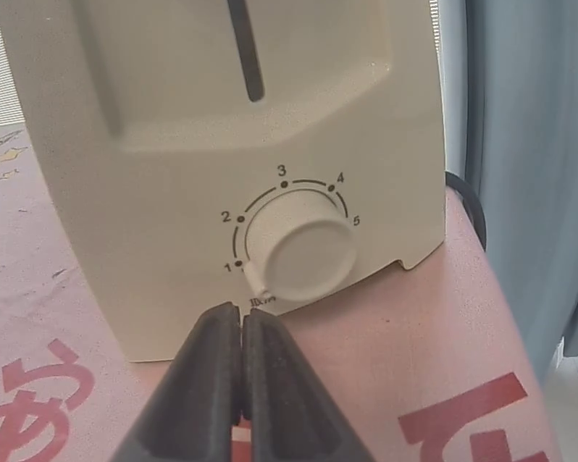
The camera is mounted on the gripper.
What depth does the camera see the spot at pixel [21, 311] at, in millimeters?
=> Around 153 mm.
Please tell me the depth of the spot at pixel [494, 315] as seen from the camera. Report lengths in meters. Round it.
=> Roughly 0.12 m.
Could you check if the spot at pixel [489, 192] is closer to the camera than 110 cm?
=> yes
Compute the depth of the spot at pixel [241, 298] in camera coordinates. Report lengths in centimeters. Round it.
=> Roughly 12 cm from the viewpoint.
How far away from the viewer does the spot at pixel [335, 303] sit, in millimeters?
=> 141 mm.
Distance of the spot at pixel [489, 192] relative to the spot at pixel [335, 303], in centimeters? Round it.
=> Just about 50 cm.
